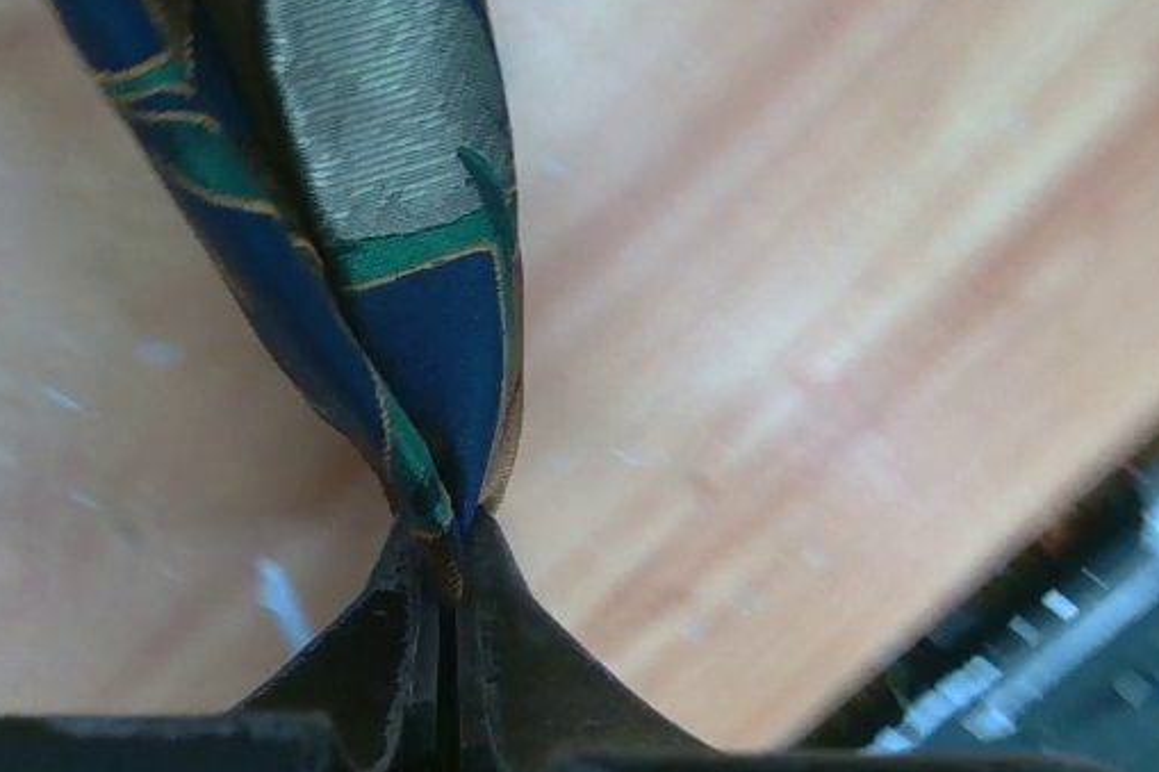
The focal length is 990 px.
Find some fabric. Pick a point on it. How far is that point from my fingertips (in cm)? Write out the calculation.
Where the fingertips would meet: pixel (449, 532), depth ≈ 14.9 cm
Fabric: pixel (331, 158), depth ≈ 10.2 cm
Forward = object depth - fingertip depth = 10.2 - 14.9 = -4.7 cm
Right of the fingertips ≈ -1.2 cm
Down from the fingertips ≈ -4.4 cm
Distance = sqrt(forward^2 + right^2 + down^2) = sqrt((-4.7)^2 + (-1.2)^2 + (-4.4)^2) = 6.5 cm
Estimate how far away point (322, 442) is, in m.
0.15
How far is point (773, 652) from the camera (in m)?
0.20
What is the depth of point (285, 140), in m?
0.10
